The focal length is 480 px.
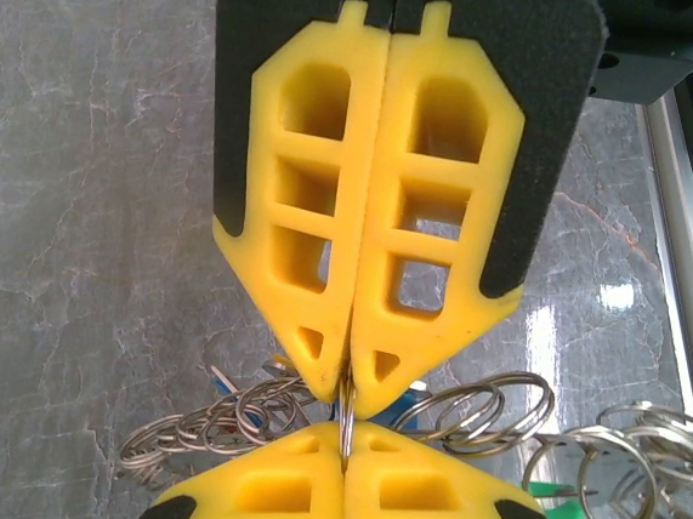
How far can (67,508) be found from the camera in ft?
0.677

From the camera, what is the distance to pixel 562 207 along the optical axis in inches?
11.37

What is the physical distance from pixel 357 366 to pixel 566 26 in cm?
5.9

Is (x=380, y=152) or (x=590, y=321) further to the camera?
(x=590, y=321)

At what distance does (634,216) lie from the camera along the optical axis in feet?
0.943

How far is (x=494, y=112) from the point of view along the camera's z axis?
6.5 cm

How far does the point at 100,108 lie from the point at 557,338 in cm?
31.8

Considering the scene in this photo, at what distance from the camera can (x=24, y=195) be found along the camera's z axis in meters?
0.283

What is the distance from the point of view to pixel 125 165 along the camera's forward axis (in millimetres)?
295

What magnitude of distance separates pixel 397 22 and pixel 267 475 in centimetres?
6.8

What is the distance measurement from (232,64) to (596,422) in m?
0.222

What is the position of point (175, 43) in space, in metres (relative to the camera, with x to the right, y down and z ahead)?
(-0.125, -0.159, 0.348)

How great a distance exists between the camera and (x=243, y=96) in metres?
0.074

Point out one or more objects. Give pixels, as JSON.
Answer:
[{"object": "keyring", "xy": [347, 410]}]

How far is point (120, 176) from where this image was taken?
11.47 inches

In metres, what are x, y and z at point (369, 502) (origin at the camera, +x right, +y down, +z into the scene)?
(0.003, 0.032, 0.063)

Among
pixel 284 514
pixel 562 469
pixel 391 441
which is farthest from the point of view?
pixel 562 469

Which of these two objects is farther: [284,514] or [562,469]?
[562,469]
